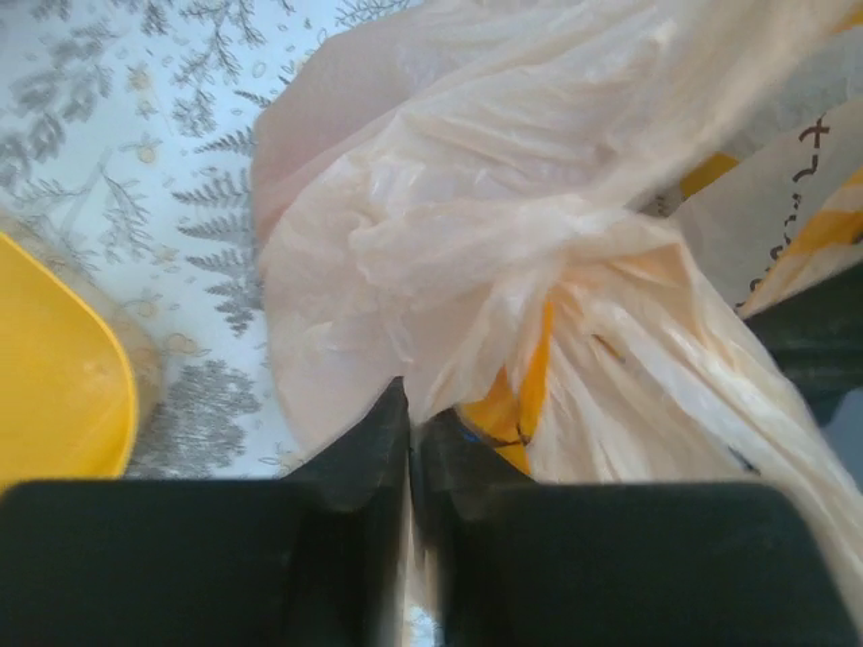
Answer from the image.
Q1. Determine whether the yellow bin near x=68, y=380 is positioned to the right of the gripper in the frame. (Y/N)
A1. N

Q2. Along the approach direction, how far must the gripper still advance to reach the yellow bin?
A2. 78 mm

